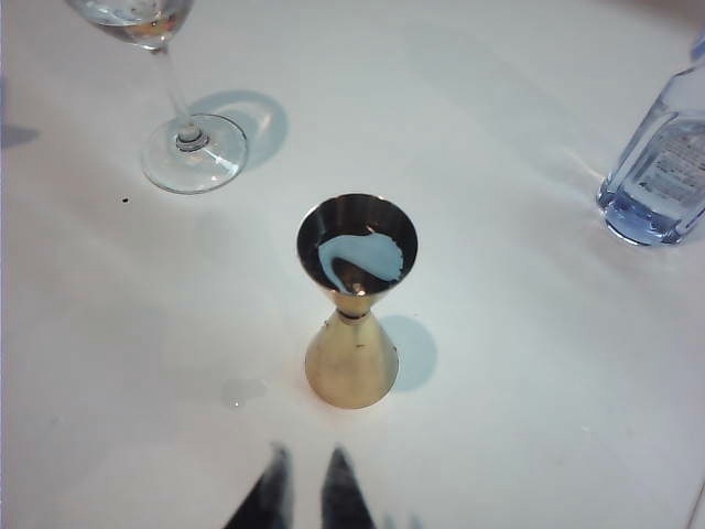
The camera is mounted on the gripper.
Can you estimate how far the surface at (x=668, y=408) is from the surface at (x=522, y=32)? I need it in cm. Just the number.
32.4
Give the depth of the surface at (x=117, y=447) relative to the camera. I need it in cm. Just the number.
25.6
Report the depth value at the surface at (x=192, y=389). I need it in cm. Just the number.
27.3
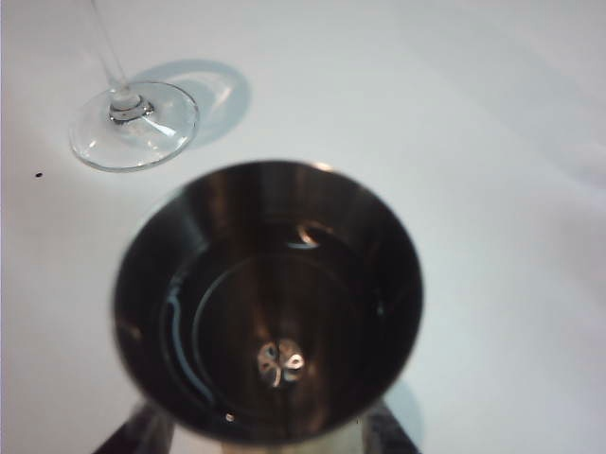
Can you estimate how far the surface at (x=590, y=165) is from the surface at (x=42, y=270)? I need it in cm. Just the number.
28.5
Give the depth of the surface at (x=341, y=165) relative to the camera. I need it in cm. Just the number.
23.8
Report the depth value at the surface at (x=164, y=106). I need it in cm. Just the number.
25.9
